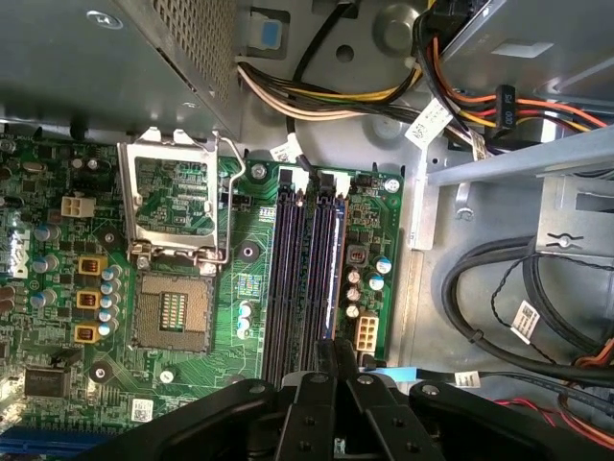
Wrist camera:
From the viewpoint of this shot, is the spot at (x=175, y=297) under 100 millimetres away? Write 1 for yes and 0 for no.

0

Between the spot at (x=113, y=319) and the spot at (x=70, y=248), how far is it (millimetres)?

45 millimetres

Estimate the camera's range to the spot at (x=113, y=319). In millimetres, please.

206 millimetres

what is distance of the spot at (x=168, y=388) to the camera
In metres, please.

0.21 metres

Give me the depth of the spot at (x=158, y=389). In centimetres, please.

21 centimetres

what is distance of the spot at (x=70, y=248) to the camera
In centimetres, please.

20 centimetres

